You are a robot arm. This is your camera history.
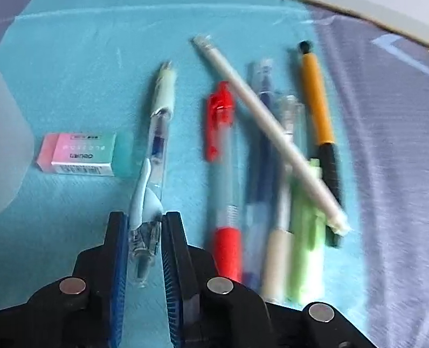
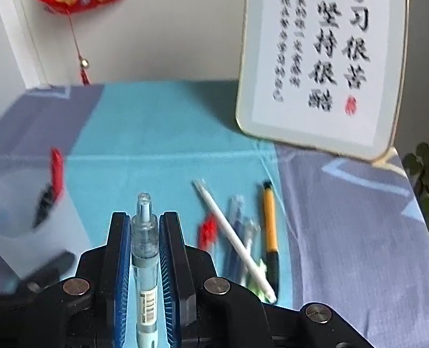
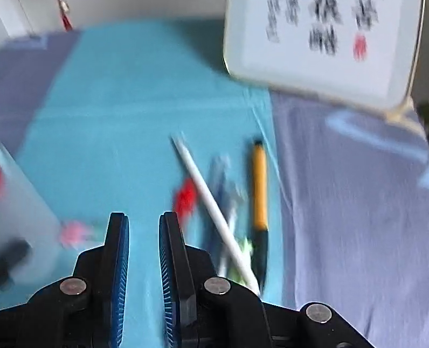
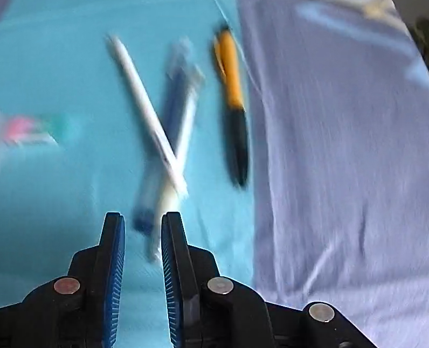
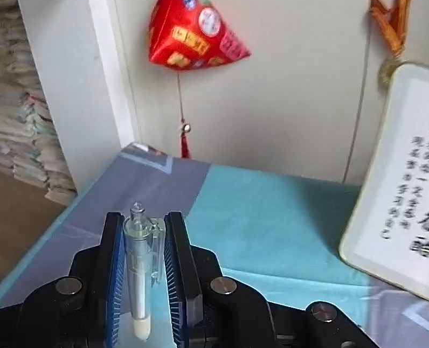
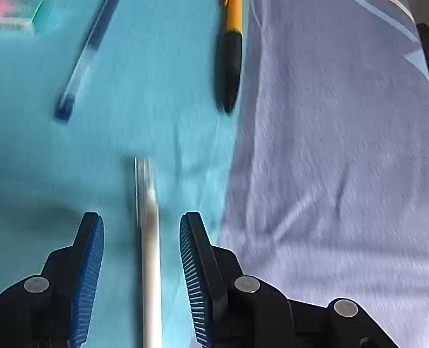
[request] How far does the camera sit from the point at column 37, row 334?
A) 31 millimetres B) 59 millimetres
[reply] B) 59 millimetres
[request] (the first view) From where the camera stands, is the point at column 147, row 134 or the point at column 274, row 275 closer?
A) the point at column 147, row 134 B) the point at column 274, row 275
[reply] B) the point at column 274, row 275
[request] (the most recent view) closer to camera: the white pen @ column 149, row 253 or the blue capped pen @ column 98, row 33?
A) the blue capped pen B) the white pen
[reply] B) the white pen
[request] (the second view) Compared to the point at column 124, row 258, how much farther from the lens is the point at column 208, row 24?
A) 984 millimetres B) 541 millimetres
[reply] B) 541 millimetres
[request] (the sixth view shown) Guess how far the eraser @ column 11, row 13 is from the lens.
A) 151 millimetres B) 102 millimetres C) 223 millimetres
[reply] A) 151 millimetres
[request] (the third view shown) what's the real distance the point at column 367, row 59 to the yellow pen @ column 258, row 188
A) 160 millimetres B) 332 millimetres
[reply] A) 160 millimetres
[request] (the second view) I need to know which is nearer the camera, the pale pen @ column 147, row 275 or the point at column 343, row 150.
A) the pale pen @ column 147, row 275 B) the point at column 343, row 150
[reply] A) the pale pen @ column 147, row 275
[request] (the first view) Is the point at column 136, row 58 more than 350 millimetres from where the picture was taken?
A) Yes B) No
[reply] B) No
